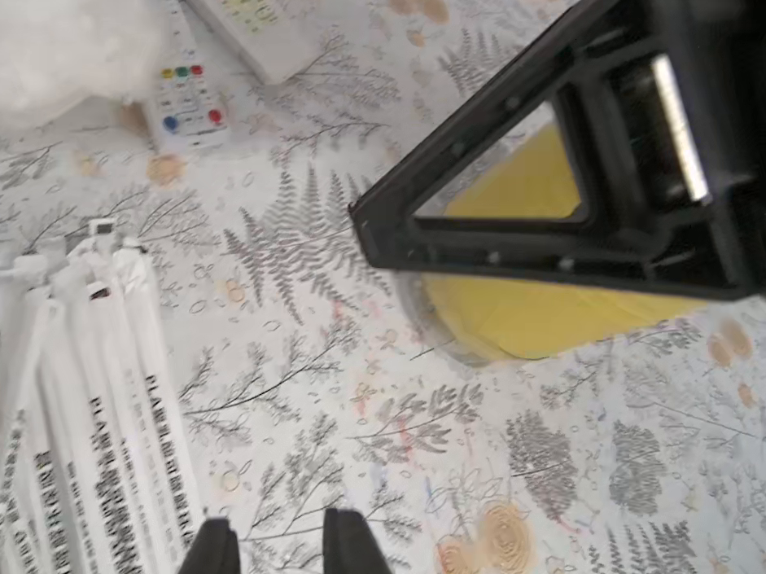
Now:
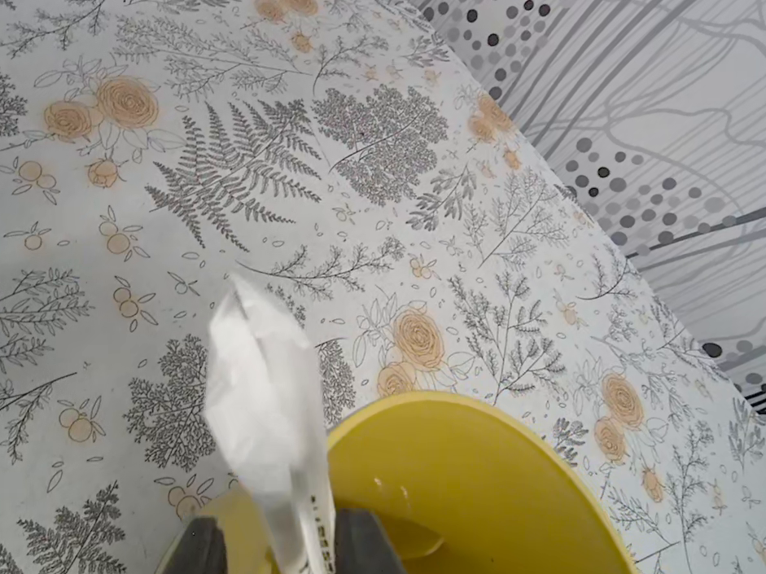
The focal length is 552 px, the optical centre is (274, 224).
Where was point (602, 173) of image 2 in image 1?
hidden
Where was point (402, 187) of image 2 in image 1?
hidden
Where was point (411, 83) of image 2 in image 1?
hidden
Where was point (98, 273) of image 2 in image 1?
[408, 86]
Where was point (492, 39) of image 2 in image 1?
hidden
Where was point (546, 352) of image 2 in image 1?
hidden
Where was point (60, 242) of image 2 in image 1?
[391, 61]
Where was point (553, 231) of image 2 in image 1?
hidden
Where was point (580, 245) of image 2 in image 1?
hidden
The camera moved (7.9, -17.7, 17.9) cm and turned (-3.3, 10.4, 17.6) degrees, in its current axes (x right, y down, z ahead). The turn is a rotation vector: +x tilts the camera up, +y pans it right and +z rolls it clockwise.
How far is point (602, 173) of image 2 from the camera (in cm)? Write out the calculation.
Same point in image 1: hidden, so can't triangulate
Depth by eye ≈ 55.4 cm
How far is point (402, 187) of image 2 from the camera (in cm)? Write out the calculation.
Same point in image 1: hidden, so can't triangulate
Depth by eye ≈ 42.6 cm
